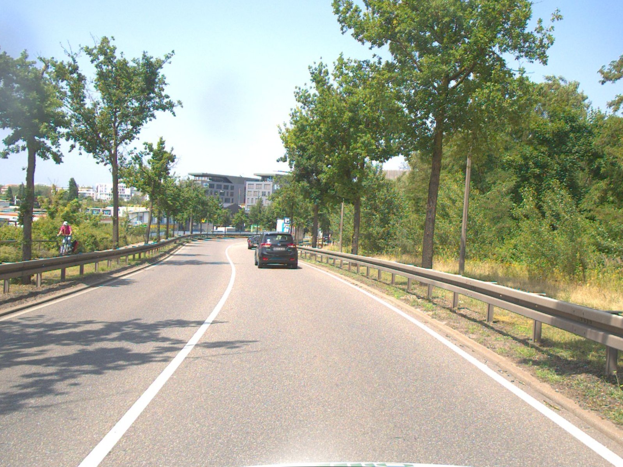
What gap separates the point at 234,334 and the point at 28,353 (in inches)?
113

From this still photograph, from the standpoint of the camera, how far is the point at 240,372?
6960mm

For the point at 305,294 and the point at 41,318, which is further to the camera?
the point at 305,294

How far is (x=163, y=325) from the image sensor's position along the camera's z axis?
1047cm

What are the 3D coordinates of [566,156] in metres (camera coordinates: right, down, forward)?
(16.31, -4.68, 39.69)

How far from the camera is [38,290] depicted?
1482 cm

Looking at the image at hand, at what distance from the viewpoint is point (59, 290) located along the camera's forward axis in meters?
15.3

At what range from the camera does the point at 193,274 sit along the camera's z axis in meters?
23.5

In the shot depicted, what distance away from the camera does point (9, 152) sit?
1641cm

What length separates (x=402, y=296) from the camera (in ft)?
47.7

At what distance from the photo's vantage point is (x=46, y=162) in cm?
1714

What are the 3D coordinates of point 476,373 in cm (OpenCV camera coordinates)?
(184, 149, 698)

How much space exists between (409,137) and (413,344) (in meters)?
9.45

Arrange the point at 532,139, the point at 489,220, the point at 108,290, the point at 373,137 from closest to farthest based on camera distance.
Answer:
1. the point at 108,290
2. the point at 373,137
3. the point at 489,220
4. the point at 532,139

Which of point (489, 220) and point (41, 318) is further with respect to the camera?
point (489, 220)

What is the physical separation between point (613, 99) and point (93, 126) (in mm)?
24586

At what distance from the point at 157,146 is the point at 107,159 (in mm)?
12204

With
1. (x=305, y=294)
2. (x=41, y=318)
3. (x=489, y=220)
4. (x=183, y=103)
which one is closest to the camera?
(x=41, y=318)

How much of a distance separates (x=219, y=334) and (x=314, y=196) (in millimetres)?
30449

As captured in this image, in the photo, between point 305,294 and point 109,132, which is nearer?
point 305,294

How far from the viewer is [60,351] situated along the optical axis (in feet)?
26.7

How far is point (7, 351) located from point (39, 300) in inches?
221

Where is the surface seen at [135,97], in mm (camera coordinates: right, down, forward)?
(-7551, -5565, 27159)
